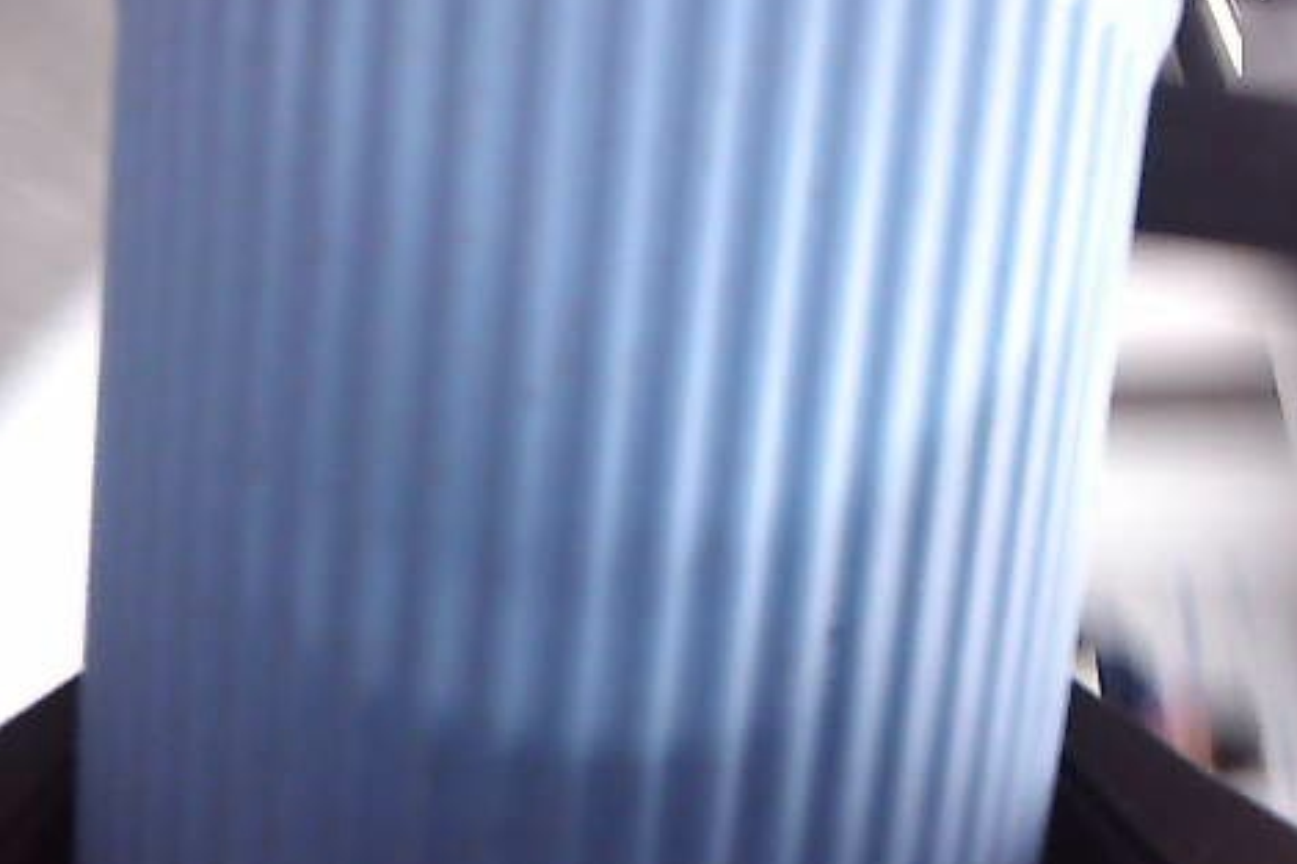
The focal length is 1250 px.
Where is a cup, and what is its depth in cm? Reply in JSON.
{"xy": [611, 415], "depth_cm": 6.2}
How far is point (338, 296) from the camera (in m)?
0.064
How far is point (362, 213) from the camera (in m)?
0.063
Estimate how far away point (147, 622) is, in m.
0.071
